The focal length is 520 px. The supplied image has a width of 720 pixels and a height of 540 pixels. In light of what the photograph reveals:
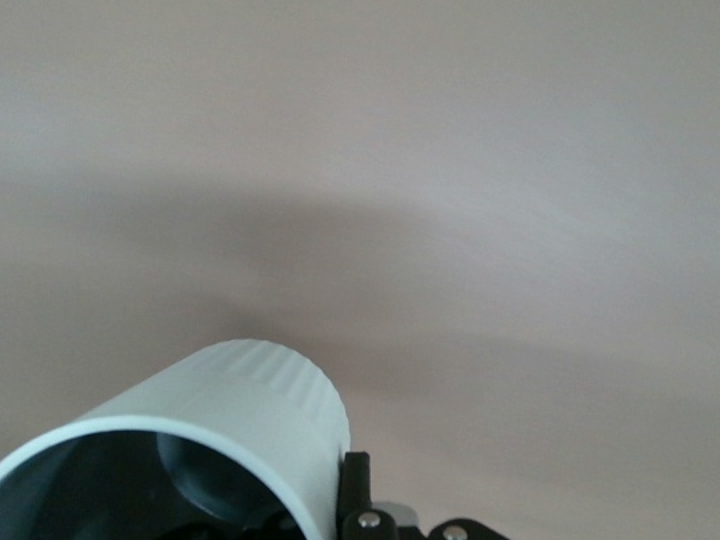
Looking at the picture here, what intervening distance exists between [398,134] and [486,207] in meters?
0.060

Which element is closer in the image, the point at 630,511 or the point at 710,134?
the point at 710,134

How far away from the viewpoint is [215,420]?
4.79 inches

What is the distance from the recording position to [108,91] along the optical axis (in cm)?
27.8

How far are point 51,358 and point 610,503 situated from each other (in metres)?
0.332

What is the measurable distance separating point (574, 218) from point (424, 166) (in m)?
0.083

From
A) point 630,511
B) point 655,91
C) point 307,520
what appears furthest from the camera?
point 630,511

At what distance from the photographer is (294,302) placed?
0.933 ft

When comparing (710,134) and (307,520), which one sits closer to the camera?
(307,520)

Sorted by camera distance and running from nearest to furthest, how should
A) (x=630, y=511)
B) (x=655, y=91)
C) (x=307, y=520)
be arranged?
(x=307, y=520) < (x=655, y=91) < (x=630, y=511)

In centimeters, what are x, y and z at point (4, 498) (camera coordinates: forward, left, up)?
(12.4, 8.6, -5.5)

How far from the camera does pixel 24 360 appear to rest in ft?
0.980

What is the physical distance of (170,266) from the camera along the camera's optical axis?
0.287 meters

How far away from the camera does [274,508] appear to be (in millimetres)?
197

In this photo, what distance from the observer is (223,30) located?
27.0 centimetres

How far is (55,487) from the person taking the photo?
0.147 metres

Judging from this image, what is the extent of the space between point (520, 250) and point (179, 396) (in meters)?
0.199

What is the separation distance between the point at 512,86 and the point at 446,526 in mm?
223

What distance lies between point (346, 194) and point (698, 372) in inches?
8.47

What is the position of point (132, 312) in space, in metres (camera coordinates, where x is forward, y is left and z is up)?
(0.291, 0.127, -0.024)

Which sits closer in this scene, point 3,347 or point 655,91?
point 655,91

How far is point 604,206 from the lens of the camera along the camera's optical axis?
0.876 feet

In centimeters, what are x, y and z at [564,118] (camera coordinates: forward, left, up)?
(26.3, -10.5, 7.8)
